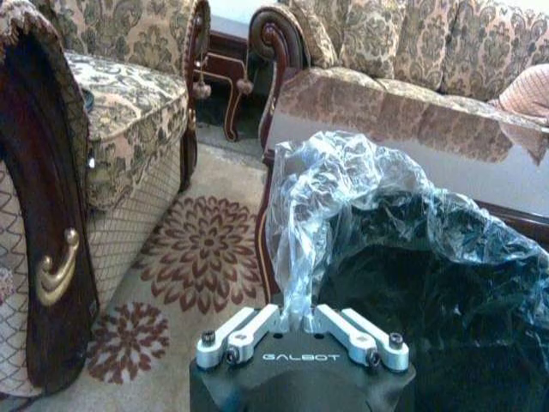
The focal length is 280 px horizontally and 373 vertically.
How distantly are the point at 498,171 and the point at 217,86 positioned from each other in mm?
1486

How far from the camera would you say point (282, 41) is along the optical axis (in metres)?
1.566

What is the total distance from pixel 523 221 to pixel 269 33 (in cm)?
135.3

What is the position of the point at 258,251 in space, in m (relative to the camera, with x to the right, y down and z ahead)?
(-0.051, 0.087, 0.697)

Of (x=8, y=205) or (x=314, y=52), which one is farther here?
(x=314, y=52)

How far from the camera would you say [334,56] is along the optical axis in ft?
5.789

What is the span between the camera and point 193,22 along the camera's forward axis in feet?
3.636

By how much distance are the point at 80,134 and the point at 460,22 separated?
2448mm

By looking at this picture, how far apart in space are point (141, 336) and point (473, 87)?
2457 mm

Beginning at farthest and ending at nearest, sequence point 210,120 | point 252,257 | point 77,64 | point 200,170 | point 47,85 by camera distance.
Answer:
point 210,120 → point 200,170 → point 252,257 → point 77,64 → point 47,85

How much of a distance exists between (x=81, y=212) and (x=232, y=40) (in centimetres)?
125.5

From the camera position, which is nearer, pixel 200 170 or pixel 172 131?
pixel 172 131

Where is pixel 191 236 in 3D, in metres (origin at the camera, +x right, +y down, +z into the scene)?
(-0.368, 0.098, 1.169)

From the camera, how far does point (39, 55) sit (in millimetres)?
442

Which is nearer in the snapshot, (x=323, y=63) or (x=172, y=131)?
(x=172, y=131)

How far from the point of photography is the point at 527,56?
2026 millimetres

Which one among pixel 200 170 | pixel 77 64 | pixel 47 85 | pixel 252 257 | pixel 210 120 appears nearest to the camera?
pixel 47 85

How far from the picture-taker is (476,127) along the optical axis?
1123mm

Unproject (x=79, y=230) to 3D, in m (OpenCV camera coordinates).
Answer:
(-0.457, 0.043, 0.630)

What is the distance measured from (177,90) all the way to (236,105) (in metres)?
0.825

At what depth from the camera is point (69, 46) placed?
1057mm

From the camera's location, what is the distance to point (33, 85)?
44.2 cm

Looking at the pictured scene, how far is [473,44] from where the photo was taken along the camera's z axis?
2032mm
